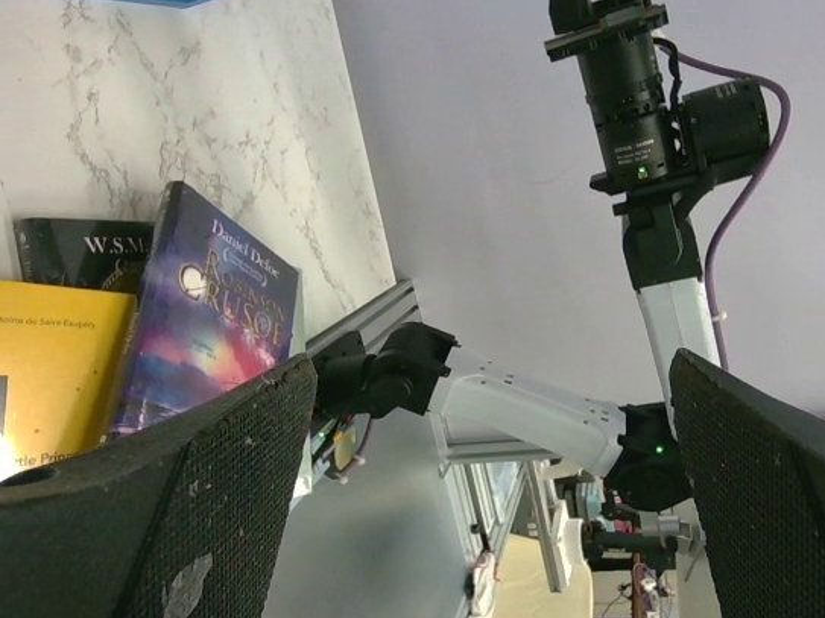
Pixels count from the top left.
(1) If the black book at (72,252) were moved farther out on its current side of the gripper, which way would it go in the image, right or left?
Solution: left
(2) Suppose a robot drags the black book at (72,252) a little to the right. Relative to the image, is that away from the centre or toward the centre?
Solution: toward the centre
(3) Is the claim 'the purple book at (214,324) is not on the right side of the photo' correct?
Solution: yes
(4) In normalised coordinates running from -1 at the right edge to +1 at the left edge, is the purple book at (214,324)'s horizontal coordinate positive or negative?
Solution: positive
